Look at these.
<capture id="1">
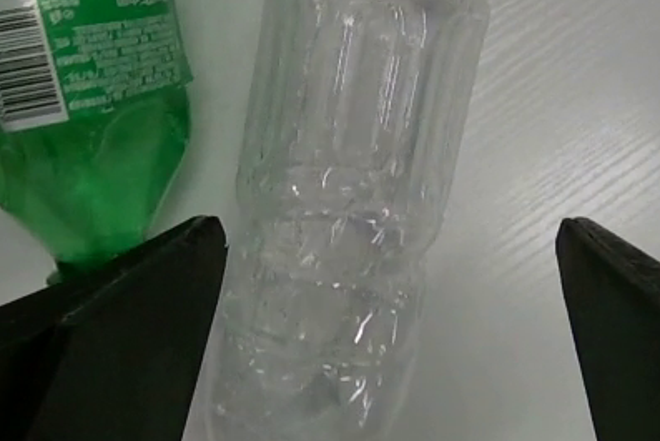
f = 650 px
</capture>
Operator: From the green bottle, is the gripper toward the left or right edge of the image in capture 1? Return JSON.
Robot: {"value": "right"}
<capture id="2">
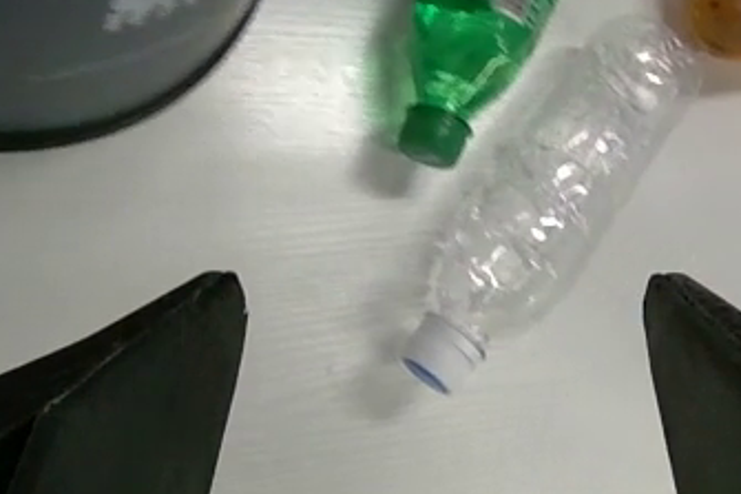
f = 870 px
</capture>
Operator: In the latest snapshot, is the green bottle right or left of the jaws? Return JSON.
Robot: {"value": "right"}
